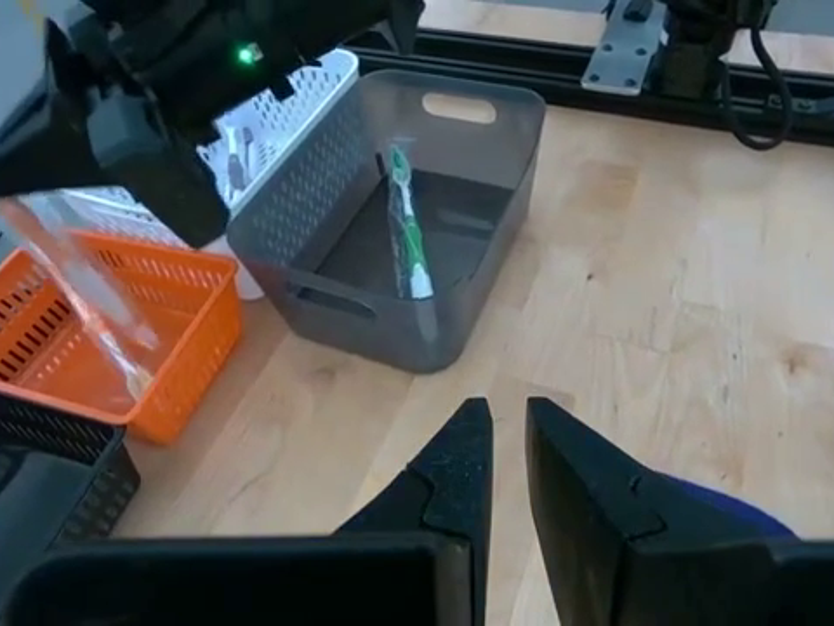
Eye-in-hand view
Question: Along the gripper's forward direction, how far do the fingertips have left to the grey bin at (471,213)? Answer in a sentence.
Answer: The fingertips would draw level with the grey bin at (471,213) after a forward move of 324 millimeters.

